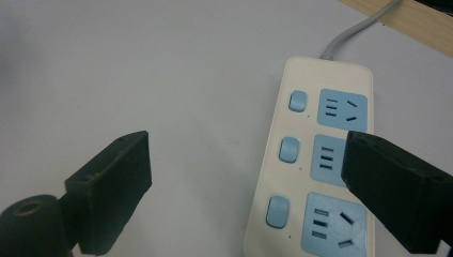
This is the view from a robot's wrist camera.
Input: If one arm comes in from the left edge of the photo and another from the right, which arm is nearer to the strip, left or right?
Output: right
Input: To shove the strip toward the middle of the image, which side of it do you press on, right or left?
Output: right
